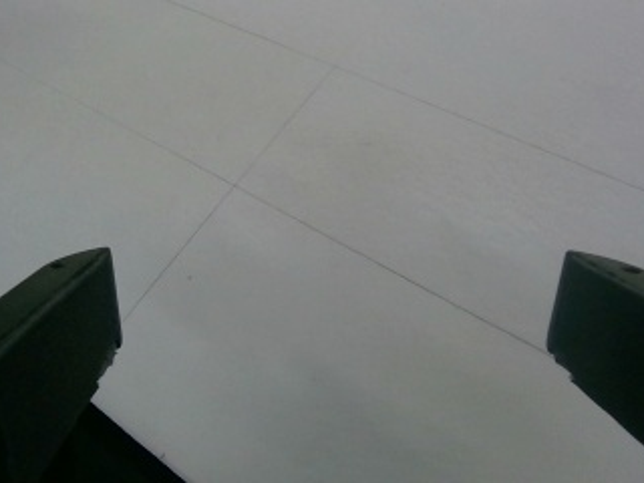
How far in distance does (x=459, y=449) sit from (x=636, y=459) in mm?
59

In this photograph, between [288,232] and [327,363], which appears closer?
[327,363]

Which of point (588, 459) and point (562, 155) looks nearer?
point (588, 459)

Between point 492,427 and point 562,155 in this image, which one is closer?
point 492,427

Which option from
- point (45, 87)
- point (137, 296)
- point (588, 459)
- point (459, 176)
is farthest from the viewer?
point (45, 87)

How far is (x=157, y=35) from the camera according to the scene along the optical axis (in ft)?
0.845

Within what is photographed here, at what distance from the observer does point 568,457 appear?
6.20 inches

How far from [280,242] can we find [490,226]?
0.092m

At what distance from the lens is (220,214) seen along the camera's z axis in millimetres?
202

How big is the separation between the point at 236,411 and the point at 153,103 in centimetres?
16.7

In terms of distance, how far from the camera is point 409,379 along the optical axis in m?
0.169

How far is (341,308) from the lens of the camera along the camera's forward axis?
0.181 m

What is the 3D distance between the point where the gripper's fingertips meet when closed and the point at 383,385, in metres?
0.077

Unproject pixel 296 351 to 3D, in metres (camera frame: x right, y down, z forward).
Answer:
(-0.010, 0.044, 0.174)

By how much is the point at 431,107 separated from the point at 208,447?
188mm

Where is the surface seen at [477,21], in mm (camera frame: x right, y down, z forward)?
(89, -127, 257)

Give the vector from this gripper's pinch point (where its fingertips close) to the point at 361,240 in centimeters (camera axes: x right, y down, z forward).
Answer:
(1.6, -0.7, 8.2)

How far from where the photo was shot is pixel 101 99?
23.4 centimetres

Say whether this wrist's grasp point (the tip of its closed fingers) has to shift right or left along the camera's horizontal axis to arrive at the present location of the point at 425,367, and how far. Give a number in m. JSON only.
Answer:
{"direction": "right", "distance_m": 0.039}

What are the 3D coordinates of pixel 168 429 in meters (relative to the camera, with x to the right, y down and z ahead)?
(-0.058, 0.071, 0.161)

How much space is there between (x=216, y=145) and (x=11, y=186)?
106 mm

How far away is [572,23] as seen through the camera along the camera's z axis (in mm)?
255

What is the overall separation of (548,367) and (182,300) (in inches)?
5.78

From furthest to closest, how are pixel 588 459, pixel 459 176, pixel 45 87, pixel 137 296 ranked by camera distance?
pixel 45 87 → pixel 459 176 → pixel 137 296 → pixel 588 459

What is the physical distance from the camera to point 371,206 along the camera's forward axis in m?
0.203

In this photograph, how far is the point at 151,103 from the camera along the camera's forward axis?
0.763ft

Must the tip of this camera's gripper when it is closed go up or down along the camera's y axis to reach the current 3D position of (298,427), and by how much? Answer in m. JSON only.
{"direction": "down", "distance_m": 0.062}
